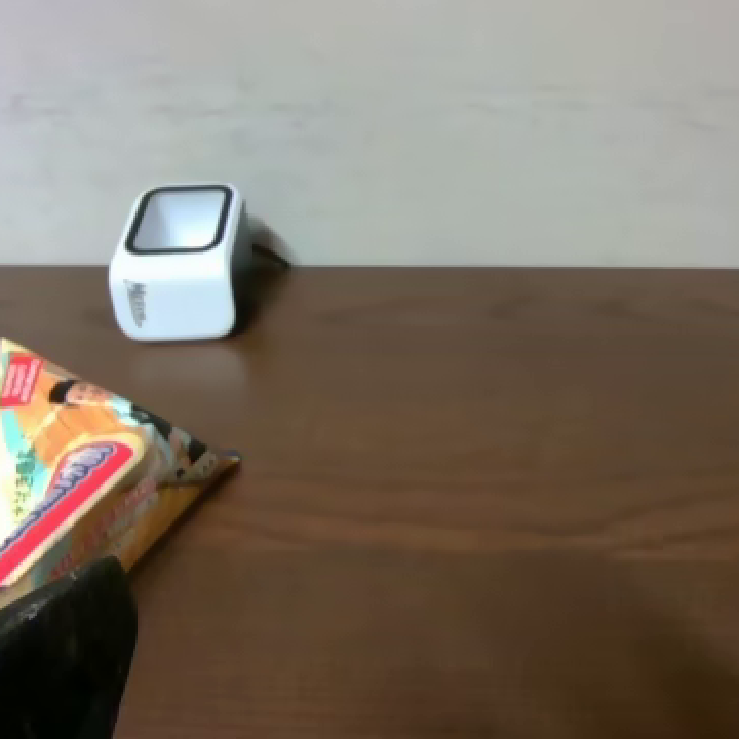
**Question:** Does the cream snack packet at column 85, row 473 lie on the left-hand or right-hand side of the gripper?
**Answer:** Left

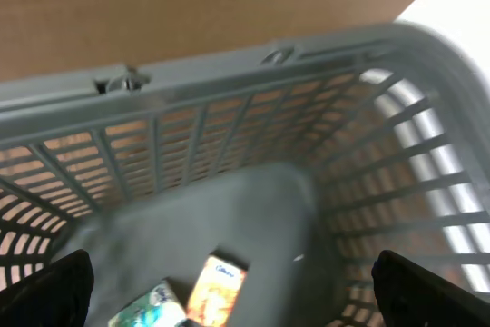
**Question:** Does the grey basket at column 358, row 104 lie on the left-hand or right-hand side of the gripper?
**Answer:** Right

